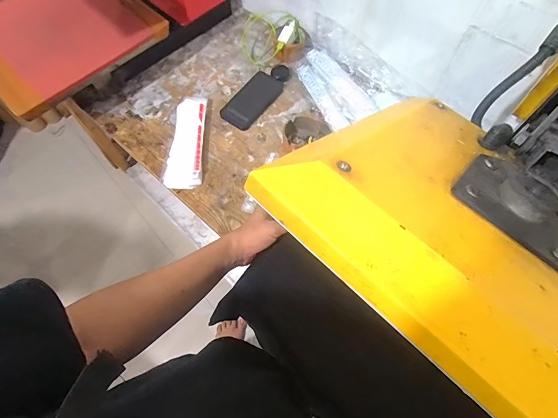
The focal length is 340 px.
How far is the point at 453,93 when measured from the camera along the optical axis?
704 millimetres

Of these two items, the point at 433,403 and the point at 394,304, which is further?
the point at 433,403

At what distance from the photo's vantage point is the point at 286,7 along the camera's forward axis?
0.871 m

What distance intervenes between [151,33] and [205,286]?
61.3cm

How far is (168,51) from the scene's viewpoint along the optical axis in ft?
3.070

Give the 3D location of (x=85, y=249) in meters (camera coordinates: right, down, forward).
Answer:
(-0.955, 0.198, 1.697)

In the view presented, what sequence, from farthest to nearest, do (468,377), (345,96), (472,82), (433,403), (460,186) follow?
1. (345,96)
2. (472,82)
3. (433,403)
4. (460,186)
5. (468,377)

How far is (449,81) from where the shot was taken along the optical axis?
69.7 centimetres

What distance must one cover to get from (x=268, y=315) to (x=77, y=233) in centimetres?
142.9

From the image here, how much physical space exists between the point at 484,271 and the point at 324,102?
63.6cm

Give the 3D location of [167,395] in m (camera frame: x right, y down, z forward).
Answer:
(-0.184, 0.309, 0.568)

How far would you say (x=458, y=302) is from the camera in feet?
0.800

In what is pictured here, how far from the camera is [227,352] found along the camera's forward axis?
0.616 metres

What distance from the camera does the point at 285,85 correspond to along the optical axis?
87.3cm

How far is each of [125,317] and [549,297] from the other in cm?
40.4

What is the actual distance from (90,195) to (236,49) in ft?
3.853

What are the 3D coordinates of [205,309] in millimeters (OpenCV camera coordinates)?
(-137, 189, 642)

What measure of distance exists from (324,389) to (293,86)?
0.687m

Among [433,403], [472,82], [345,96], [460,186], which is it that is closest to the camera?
[460,186]

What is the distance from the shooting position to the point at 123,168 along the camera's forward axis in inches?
64.76

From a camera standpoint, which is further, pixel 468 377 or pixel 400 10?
pixel 400 10

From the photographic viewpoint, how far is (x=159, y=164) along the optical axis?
77.6 cm

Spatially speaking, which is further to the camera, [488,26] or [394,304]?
[488,26]
